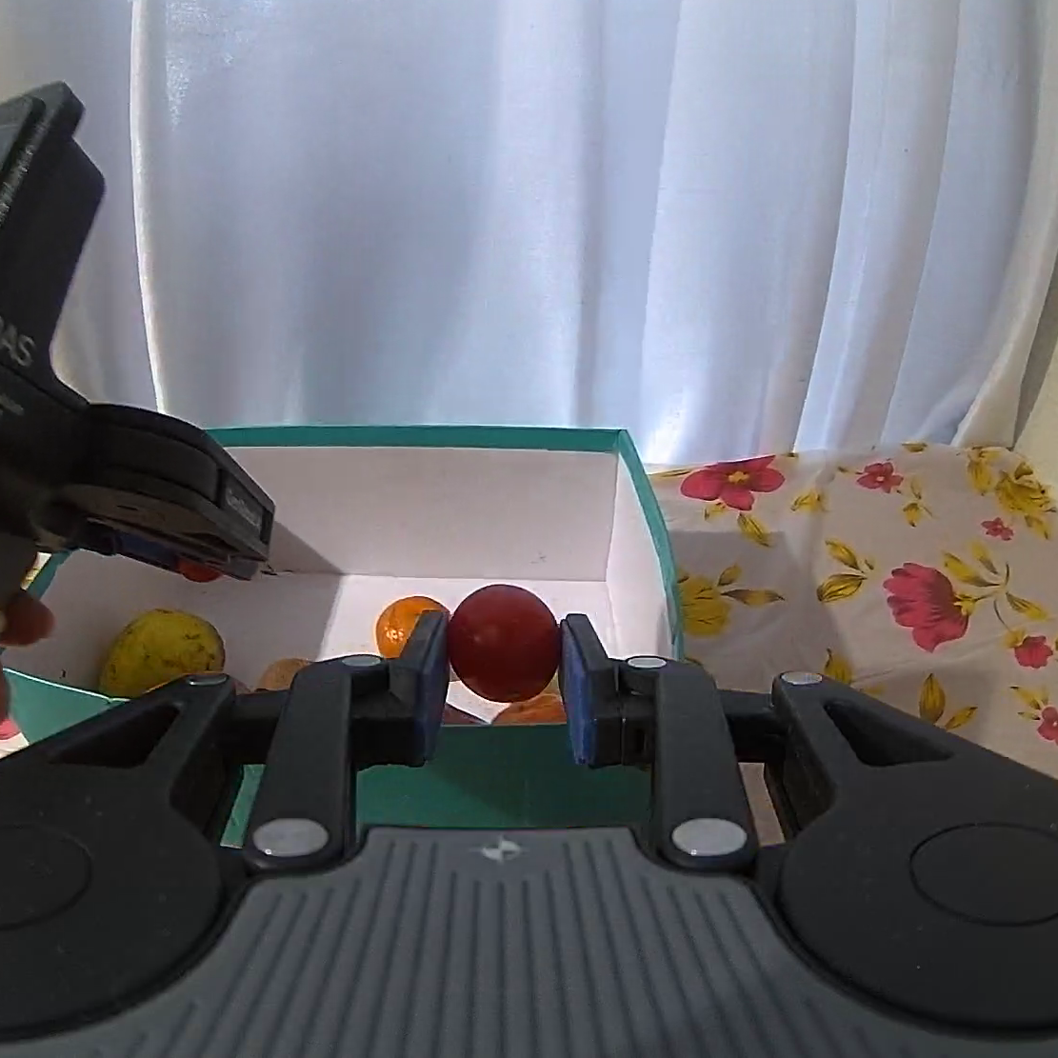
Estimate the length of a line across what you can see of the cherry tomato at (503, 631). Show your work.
Real span ≈ 2.4 cm
Endpoints: (503, 585), (503, 702)
Span in the image = 702 − 585 = 117 px
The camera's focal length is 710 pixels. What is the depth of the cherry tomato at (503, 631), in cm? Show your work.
Depth = focal length × real span ÷ span in the image = 710 × 2.4 ÷ 117 = 14.6 cm
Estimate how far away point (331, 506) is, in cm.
43.2
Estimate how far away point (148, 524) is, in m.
0.171
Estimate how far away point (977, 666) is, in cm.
35.9
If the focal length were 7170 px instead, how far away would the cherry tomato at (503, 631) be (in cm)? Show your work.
Depth = focal length × real span ÷ span in the image = 7170 × 2.4 ÷ 117 = 147.1 cm
